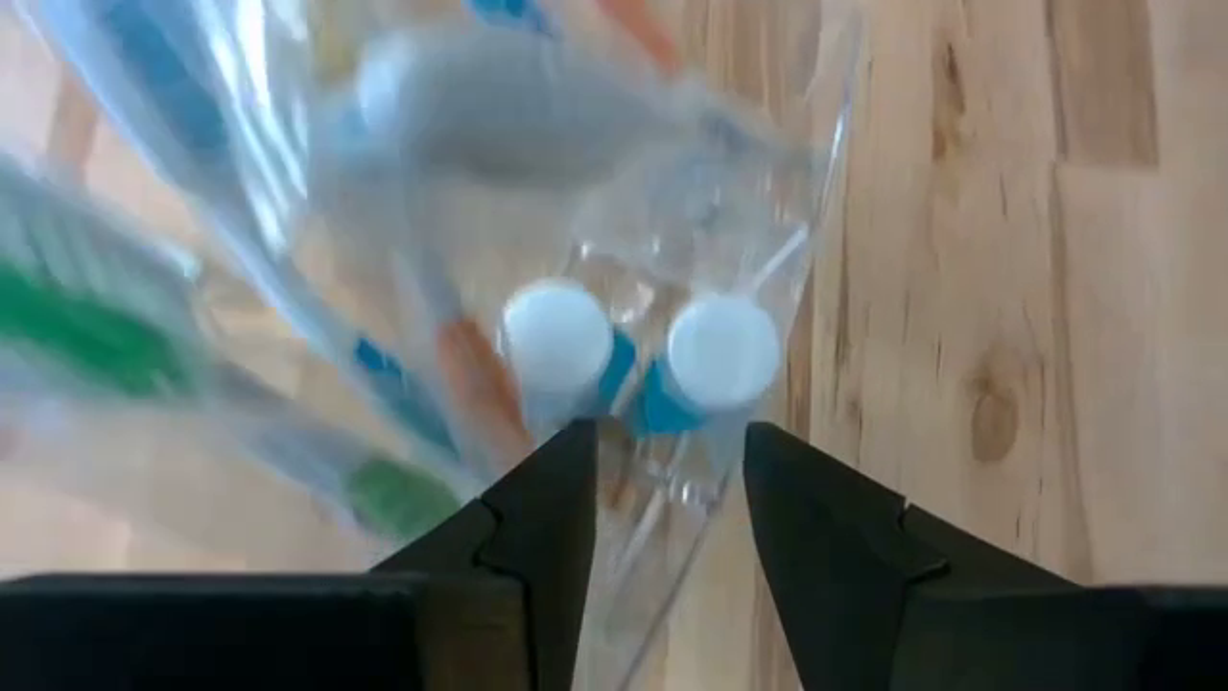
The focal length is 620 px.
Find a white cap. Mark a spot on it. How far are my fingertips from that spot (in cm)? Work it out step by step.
Where the fingertips would meet: at (675, 459), depth ≈ 11.0 cm
White cap: at (722, 344), depth ≈ 12.2 cm
Forward = object depth - fingertip depth = 12.2 - 11.0 = 1.2 cm
Right of the fingertips ≈ 1.0 cm
Down from the fingertips ≈ -2.0 cm
Total distance = sqrt(forward^2 + right^2 + down^2) = sqrt(1.2^2 + 1.0^2 + (-2.0)^2) = 2.5 cm
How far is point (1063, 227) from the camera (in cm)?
23.1
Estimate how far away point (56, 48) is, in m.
0.23
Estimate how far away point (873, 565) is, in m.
0.06
